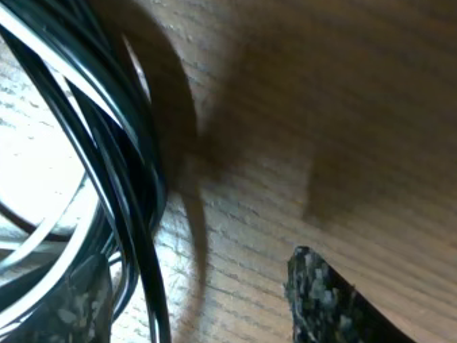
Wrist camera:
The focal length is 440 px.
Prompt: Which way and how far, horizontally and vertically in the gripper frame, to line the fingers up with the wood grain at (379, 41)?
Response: 1.6 inches right / 2.0 inches up

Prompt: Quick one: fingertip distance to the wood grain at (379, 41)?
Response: 2.7 inches

